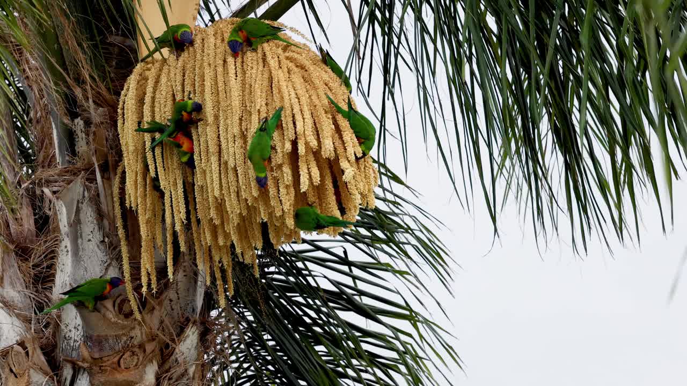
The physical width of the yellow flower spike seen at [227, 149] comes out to 0.78m.
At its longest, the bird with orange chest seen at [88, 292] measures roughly 0.28m.
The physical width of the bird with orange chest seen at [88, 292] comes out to 0.09m.
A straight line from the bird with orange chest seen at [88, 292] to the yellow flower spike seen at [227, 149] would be 0.73m long.
